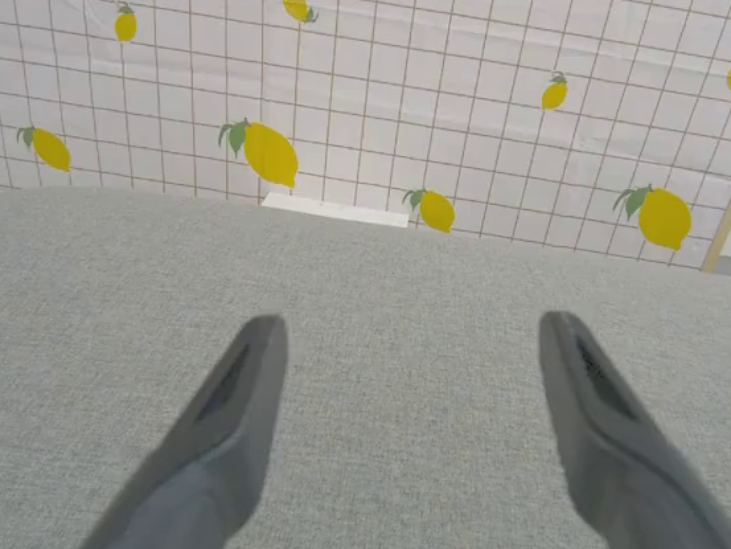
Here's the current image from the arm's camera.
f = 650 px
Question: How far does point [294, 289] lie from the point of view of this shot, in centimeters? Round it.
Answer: approx. 36cm

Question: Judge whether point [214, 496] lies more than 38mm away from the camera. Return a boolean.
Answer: true

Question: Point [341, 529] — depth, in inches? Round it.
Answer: approx. 9in

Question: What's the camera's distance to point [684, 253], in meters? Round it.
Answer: approx. 0.95m

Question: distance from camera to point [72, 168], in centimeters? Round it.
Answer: approx. 102cm

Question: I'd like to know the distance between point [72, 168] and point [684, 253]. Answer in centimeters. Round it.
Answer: approx. 95cm

